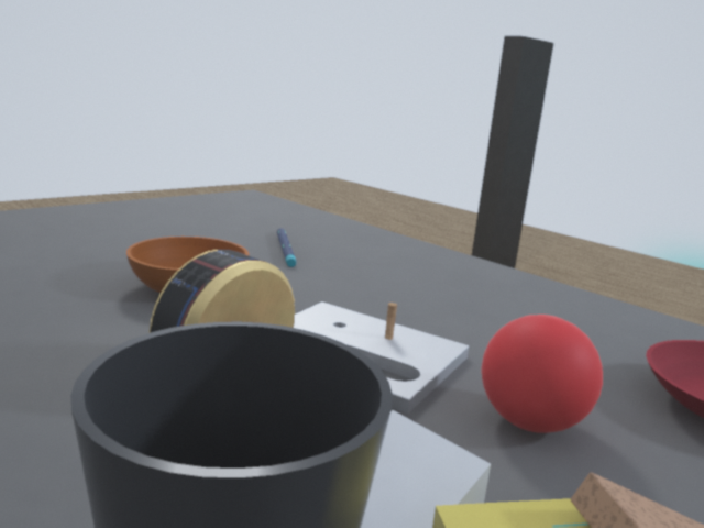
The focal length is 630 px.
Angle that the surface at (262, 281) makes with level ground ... 90°
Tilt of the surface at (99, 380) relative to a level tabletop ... 83°
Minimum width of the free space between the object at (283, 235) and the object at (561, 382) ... 28 cm
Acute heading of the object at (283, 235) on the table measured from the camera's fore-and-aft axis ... 13°
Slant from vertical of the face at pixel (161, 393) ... 7°
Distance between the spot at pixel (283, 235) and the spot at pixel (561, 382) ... 42 cm
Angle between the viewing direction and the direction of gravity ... 73°
